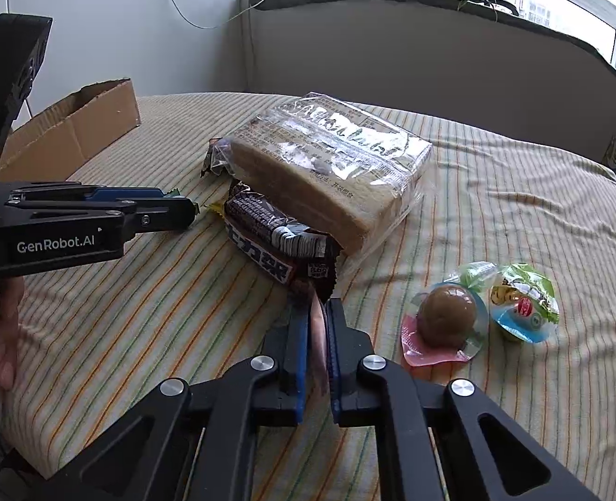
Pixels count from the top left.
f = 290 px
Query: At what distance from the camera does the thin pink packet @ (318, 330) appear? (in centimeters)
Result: 10.2 centimetres
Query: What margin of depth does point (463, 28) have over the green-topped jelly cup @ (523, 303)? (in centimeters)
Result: 33.0 centimetres
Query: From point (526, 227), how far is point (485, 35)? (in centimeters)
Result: 58.4 centimetres
